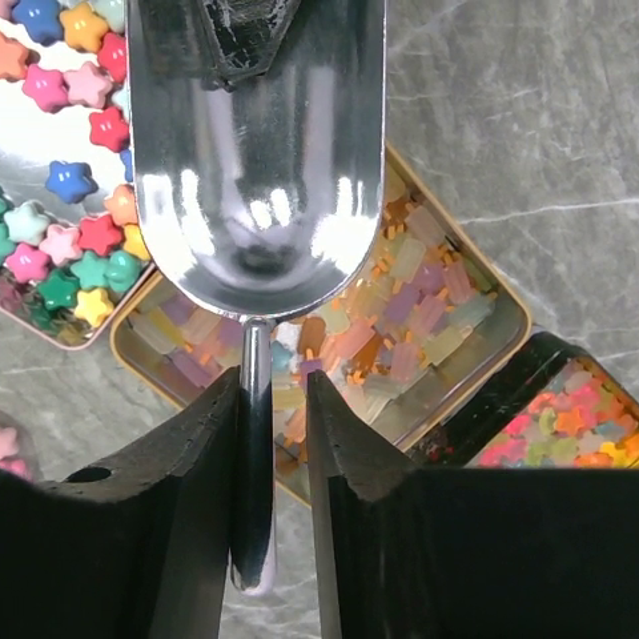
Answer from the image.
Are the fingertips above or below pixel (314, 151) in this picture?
below
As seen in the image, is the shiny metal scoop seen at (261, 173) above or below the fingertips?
above
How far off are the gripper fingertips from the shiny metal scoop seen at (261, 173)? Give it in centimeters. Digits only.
5.7
